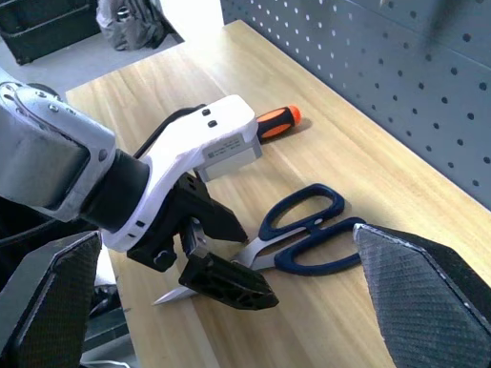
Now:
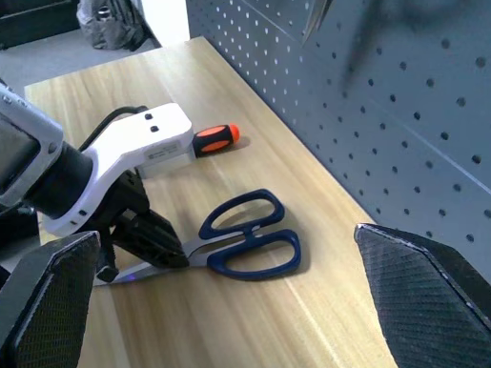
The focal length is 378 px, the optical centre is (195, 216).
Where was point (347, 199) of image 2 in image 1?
[435, 174]
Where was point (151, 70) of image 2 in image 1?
[191, 60]
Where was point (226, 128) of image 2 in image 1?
[286, 110]
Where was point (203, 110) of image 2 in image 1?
[254, 94]
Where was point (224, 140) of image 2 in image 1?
[284, 124]
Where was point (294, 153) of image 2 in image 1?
[364, 129]
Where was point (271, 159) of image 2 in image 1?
[339, 139]
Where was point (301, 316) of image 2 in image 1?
hidden
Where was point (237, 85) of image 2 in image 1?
[287, 65]
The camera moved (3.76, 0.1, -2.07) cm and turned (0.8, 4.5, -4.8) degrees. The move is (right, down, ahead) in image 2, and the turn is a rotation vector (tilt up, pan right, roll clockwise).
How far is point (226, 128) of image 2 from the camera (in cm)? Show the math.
In image 1: (286, 110)
Lens distortion: small
Corrected for the turn = (286, 110) rotated by (-0.8, -4.5, 4.8) degrees = (263, 124)
Shift in x = 263 - 226 = 37 px
Pixels from centre = 263 - 195 = 68 px
Depth = (focal length · move right - pixels from centre · move ahead) / shift = (378 · 3.76 - 68 · (-2.07)) / 37 = (1421.28 - (-140.76)) / 37 = 1562.04 / 37 = 42.2 cm
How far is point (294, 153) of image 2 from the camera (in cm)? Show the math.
In image 1: (364, 129)
Lens distortion: small
Corrected for the turn = (364, 129) rotated by (-0.8, -4.5, 4.8) degrees = (335, 150)
Shift in x = 335 - 294 = 41 px
Pixels from centre = 335 - 195 = 140 px
Depth = (focal length · move right - pixels from centre · move ahead) / shift = (378 · 3.76 - 140 · (-2.07)) / 41 = (1421.28 - (-289.8)) / 41 = 1711.08 / 41 = 41.7 cm
